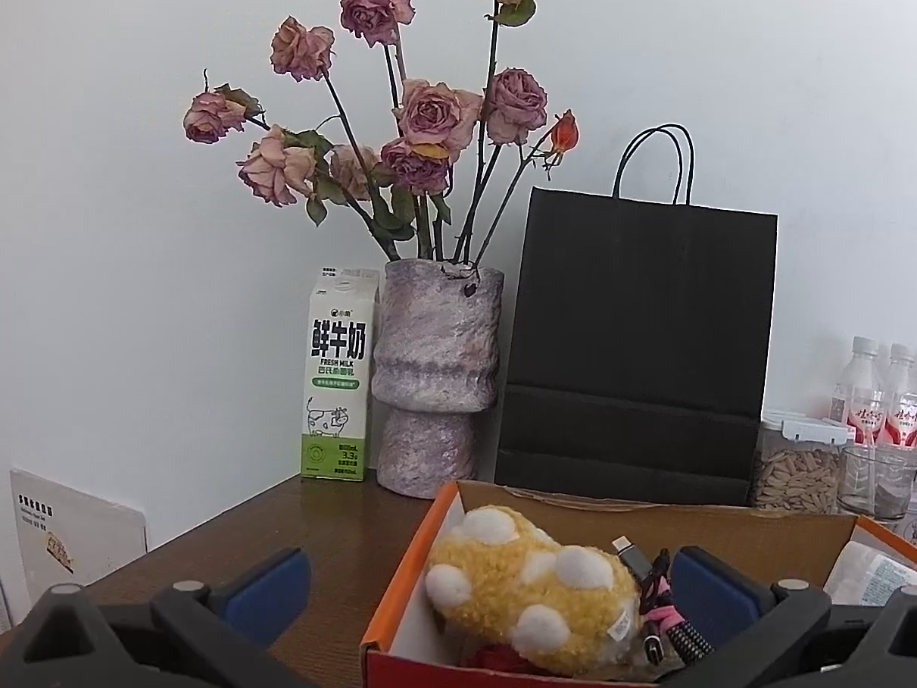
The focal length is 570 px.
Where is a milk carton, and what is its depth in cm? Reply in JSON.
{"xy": [334, 388], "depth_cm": 59.0}
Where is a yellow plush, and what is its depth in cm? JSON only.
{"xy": [565, 607], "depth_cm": 20.8}
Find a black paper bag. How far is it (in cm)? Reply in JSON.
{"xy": [645, 306], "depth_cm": 52.1}
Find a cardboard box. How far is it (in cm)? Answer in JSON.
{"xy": [792, 552], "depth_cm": 38.3}
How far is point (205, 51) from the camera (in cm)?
65.8
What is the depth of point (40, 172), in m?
0.737
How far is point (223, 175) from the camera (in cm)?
68.1
